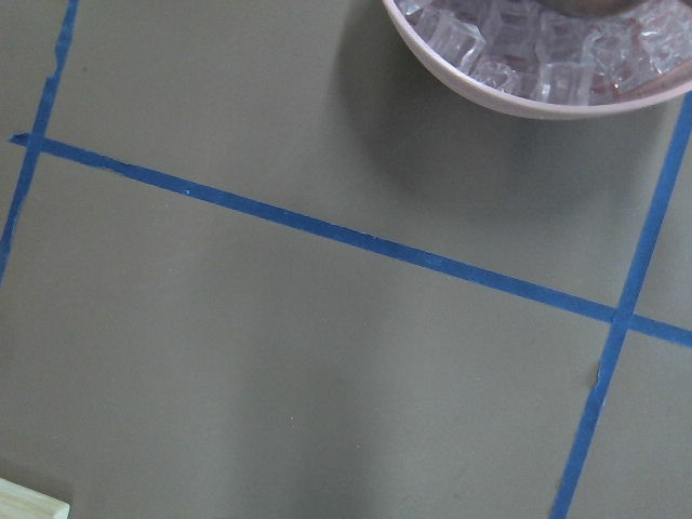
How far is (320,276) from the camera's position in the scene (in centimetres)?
32.5

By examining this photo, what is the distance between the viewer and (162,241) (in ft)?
1.10

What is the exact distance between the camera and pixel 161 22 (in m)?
0.33

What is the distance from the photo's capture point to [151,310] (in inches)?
13.19

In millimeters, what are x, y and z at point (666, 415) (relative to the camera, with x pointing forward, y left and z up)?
(309, -198, -98)

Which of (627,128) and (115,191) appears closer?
(627,128)

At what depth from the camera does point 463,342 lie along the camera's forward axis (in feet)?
1.04

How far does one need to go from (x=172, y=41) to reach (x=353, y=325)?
0.22 metres

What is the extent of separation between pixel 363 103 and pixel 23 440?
0.33 meters

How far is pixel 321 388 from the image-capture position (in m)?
0.33

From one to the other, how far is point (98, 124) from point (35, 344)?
0.513ft

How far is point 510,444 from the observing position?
316 mm

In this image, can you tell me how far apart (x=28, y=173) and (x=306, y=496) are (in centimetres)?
28.8

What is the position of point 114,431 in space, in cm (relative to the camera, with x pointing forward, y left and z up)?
(33.8, 15.8, -11.8)

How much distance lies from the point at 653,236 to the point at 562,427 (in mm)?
132

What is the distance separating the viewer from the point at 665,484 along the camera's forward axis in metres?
0.31

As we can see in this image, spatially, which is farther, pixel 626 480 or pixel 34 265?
pixel 34 265

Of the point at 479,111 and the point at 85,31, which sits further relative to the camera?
the point at 85,31

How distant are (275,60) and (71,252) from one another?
188 mm

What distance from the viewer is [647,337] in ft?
1.01

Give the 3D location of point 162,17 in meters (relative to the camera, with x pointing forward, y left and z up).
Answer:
(0.332, 0.123, 0.160)
